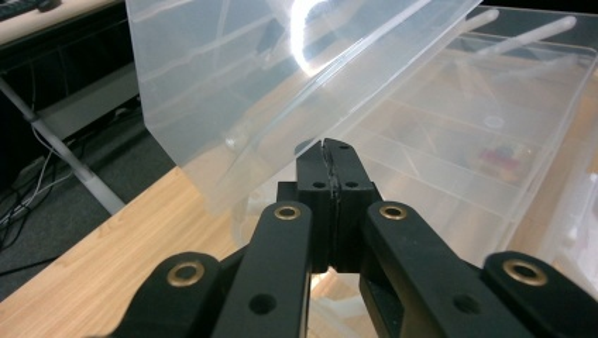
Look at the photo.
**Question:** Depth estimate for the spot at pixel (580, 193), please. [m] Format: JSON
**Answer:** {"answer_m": 0.206}

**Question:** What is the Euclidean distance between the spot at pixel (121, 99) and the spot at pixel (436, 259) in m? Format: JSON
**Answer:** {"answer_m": 1.756}

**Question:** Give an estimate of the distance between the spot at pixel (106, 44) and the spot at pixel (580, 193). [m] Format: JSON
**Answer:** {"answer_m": 2.019}

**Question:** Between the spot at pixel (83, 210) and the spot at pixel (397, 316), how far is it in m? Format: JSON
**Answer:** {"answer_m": 1.619}

